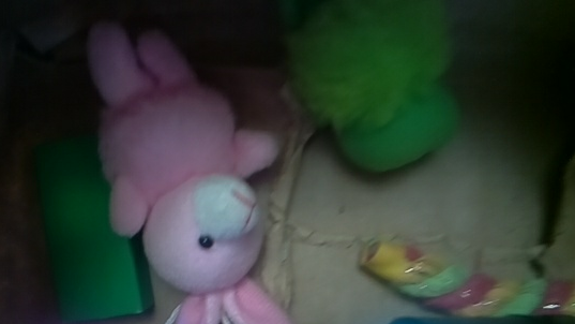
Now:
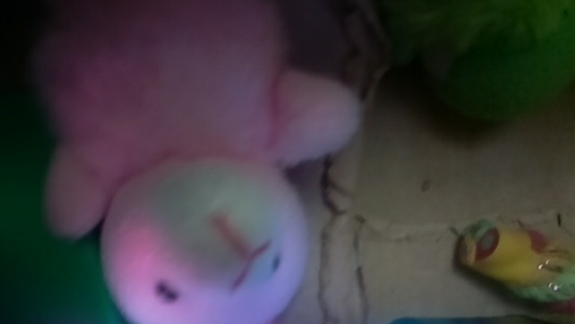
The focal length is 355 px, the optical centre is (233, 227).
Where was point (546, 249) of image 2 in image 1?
[418, 259]
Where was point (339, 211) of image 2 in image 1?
[275, 221]
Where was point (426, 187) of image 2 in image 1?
[341, 210]
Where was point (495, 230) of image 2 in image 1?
[383, 242]
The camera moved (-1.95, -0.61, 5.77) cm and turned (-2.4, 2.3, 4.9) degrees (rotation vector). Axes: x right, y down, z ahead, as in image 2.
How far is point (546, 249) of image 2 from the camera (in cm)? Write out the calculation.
Match in image 1: (418, 259)
Lens distortion: too large to triangulate
Depth ≈ 10.2 cm
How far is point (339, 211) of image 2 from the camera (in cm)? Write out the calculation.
Match in image 1: (275, 221)
Lens distortion: small
Corrected for the turn = (275, 221) rotated by (2.4, -2.3, -4.9) degrees = (259, 203)
Disparity in x = 259 - 339 = -80 px
Pixels from centre = 259 - 233 = 26 px
Depth = (focal length × move right - pixels from centre × move ahead) / disparity = (355 × (-1.95) - 26 × 5.77) / (-80) = (-692.25 - 150.02) / (-80) = -842.27 / (-80) = 10.5 cm
